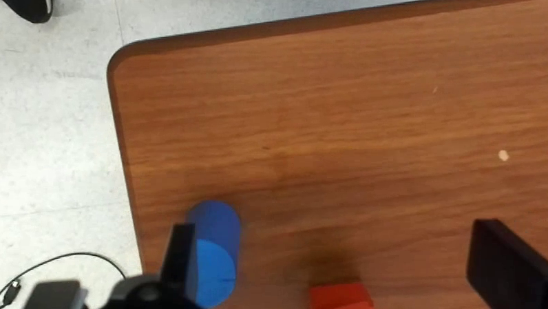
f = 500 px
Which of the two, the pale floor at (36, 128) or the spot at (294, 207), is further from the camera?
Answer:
The pale floor at (36, 128) is further.
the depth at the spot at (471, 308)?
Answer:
Close to 10.8 inches.
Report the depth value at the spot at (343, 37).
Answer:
Looks like 9.7 inches.
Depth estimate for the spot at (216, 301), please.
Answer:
Looks like 8.1 inches.
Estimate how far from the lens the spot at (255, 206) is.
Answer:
10.4 inches, roughly.
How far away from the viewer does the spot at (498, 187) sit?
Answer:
The depth is 10.3 inches.
